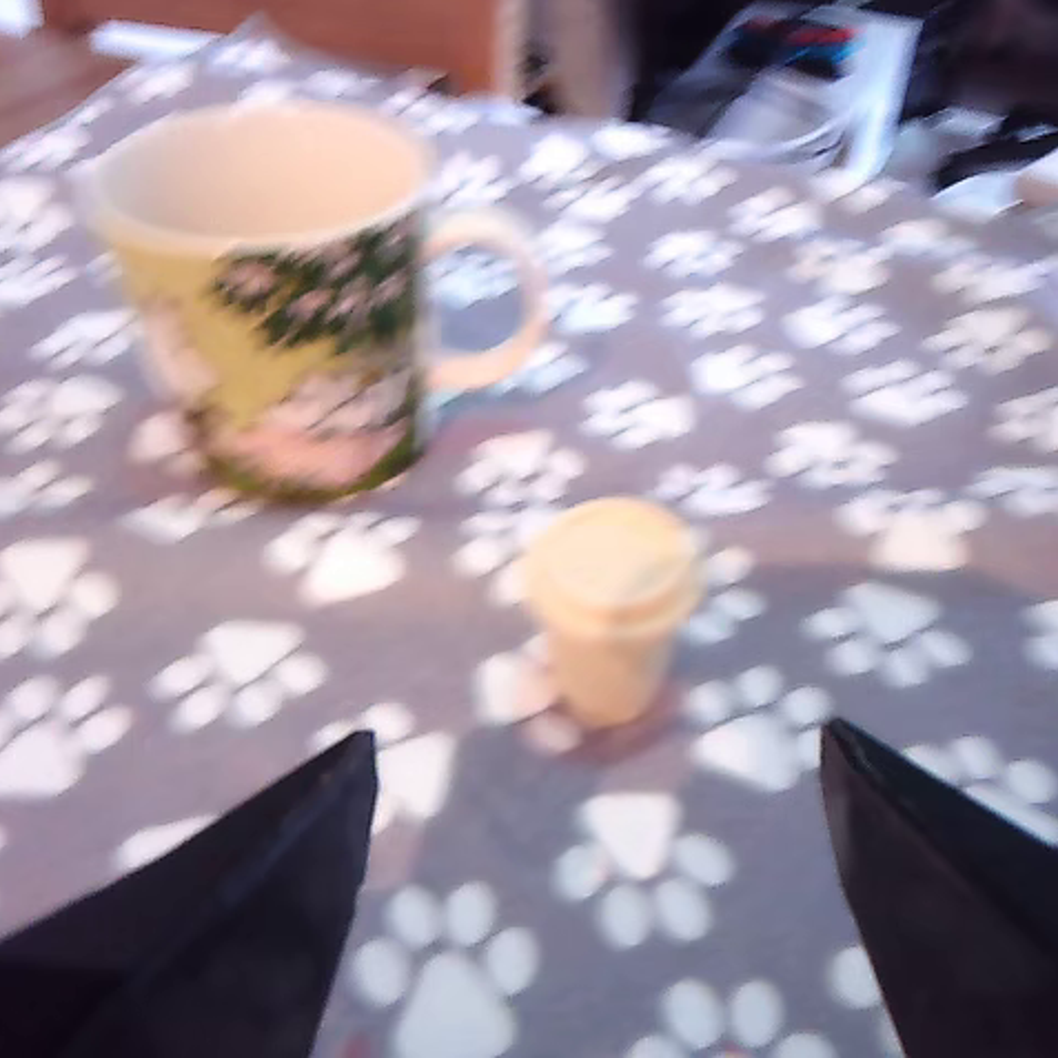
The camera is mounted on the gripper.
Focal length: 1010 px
Operator: Using screen coordinates where y increases downward, is the dy needed to move a cursor from the white coffee cup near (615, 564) to the mug negative or positive?
Robot: Negative
Operator: Suppose the frame were flipped horizontally; would the mug then be rightward of the white coffee cup?
Robot: Yes
Operator: If a vertical crop line were drawn between the mug and the white coffee cup, which side, right or left, should you keep to retain the mug?
Robot: Left
Operator: Picture a shutter sliding up over the image from the bottom. Which gets covered first: the mug or the white coffee cup?
Robot: The white coffee cup
